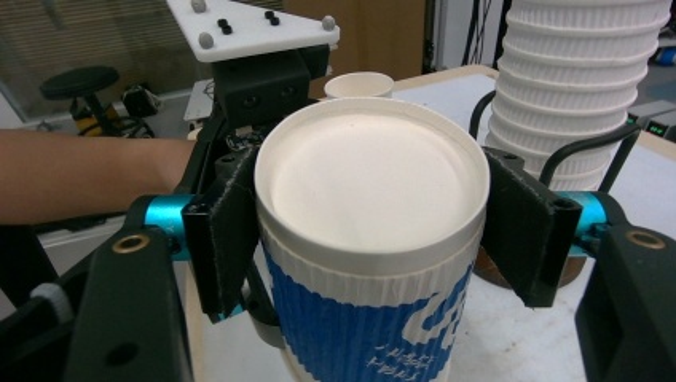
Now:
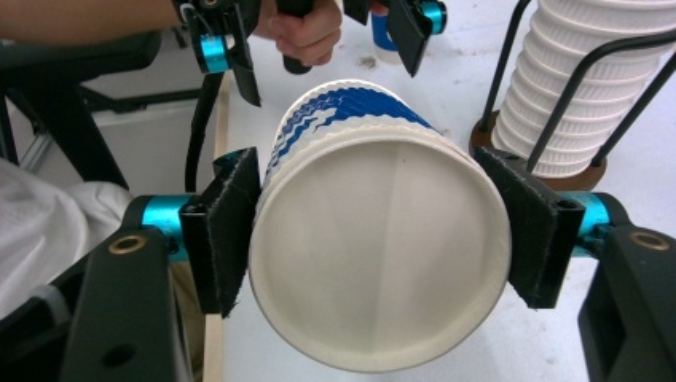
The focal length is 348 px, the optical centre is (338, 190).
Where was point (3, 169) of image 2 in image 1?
out of view
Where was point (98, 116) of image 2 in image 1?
[48, 238]
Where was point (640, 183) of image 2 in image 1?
hidden
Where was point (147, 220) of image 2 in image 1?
on the gripper
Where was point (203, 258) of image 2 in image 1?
on the gripper
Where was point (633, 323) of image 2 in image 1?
on the gripper
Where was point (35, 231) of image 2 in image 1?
out of view
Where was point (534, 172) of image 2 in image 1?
hidden
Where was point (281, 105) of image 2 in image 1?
hidden
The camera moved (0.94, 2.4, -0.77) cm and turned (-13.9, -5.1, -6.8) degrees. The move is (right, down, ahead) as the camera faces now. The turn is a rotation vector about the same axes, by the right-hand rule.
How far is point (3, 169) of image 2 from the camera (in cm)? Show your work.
In image 1: out of view, so can't triangulate
Depth by eye ≈ 31.6 cm
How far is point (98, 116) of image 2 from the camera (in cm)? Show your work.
In image 1: (48, 238)
Lens distortion: small
Corrected for the turn = (48, 238) rotated by (13.9, 5.1, 6.8) degrees = (97, 122)
Shift in y = 122 - 116 = 6 px, too small to triangulate
Depth by eye ≈ 142.1 cm
